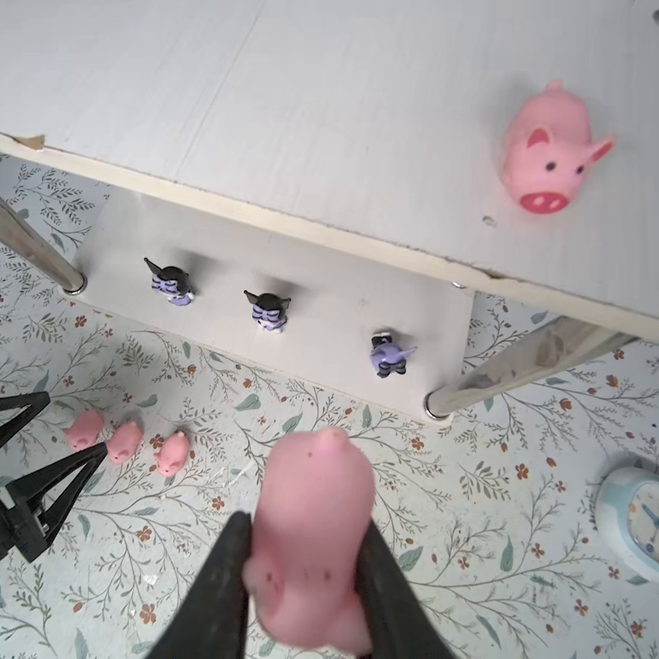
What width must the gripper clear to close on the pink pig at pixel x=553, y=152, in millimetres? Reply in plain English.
That'd be about 35 mm.
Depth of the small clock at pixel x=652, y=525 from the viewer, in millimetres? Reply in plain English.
The small clock at pixel x=652, y=525 sits about 406 mm away.
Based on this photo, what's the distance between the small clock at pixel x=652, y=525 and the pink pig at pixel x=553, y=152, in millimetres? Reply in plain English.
I get 476 mm.
